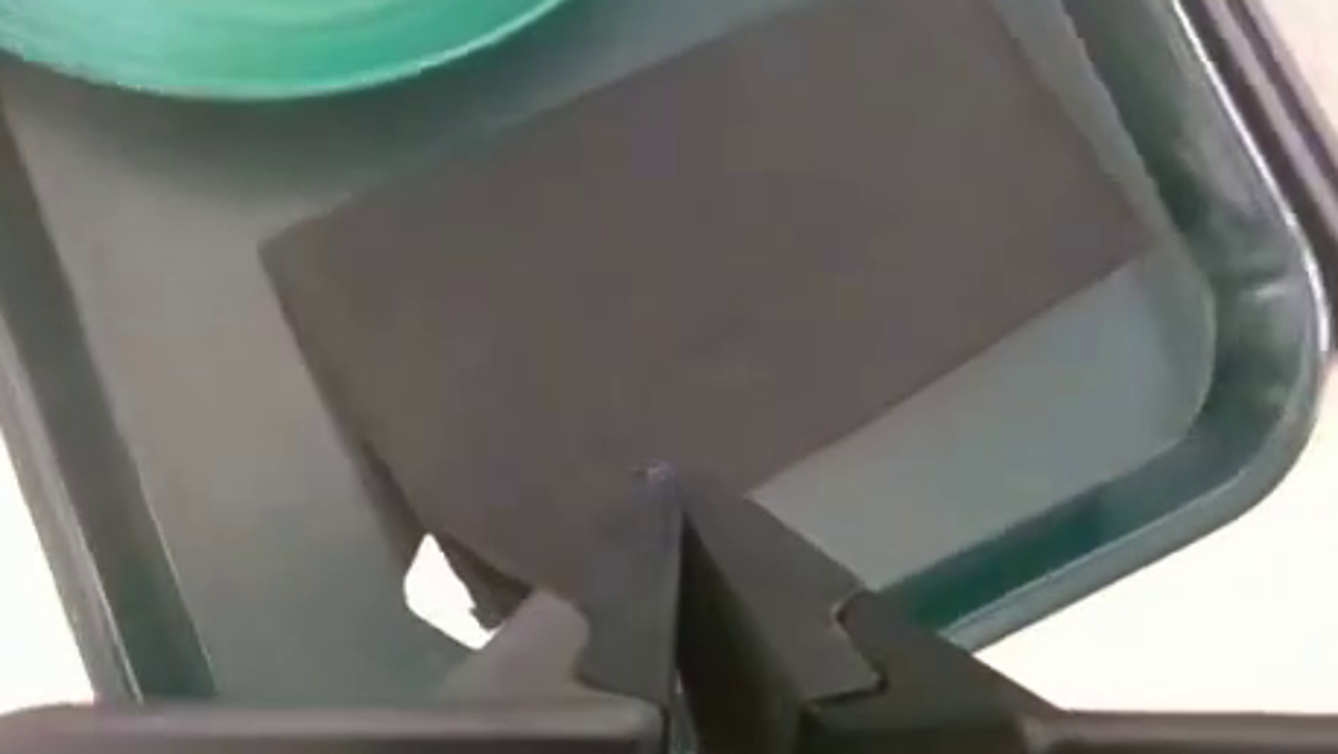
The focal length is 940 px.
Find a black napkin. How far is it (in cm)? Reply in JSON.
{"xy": [685, 276], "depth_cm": 27.1}
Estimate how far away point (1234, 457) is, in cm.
27.0
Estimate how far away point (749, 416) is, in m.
0.266
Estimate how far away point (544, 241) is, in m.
0.269
